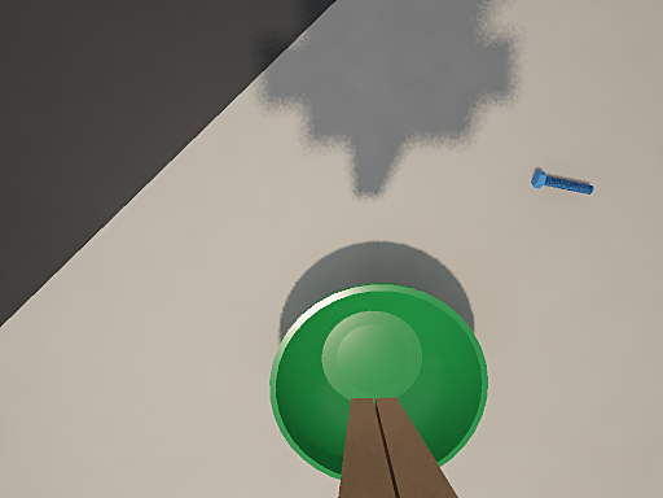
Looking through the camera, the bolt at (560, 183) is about 22.5 cm away.
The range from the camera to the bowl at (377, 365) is 24.6 cm.
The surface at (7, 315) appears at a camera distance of 24.5 cm.
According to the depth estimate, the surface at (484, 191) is 23.1 cm from the camera.
